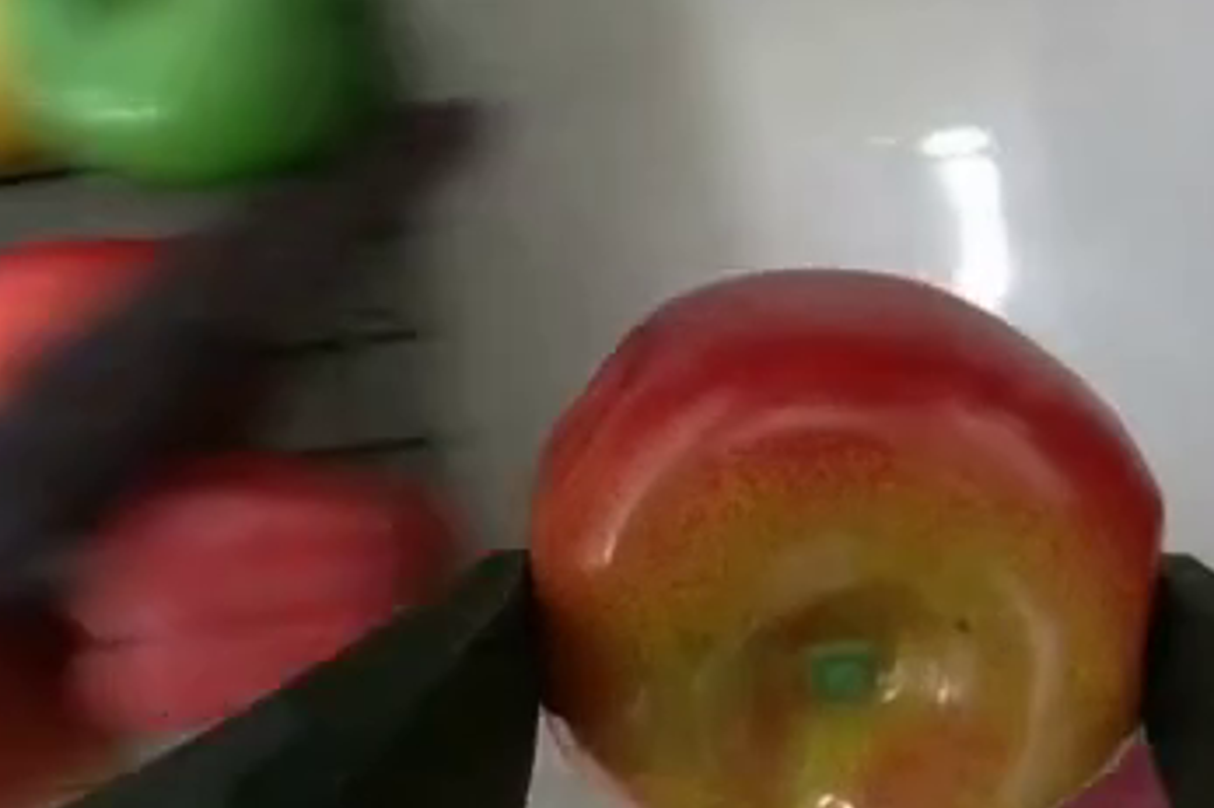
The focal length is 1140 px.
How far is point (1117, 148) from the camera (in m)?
0.284
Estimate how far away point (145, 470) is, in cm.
23.2
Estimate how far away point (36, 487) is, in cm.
21.1
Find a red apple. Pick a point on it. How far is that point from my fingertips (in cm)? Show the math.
Where the fingertips would meet: at (842, 604), depth: about 11.0 cm
Red apple: at (841, 578), depth: about 9.1 cm
Forward = object depth - fingertip depth = 9.1 - 11.0 = -1.9 cm
Right of the fingertips: about -0.2 cm
Down from the fingertips: about -0.5 cm
Total distance = sqrt(forward^2 + right^2 + down^2) = sqrt((-1.9)^2 + (-0.2)^2 + (-0.5)^2) = 2.0 cm
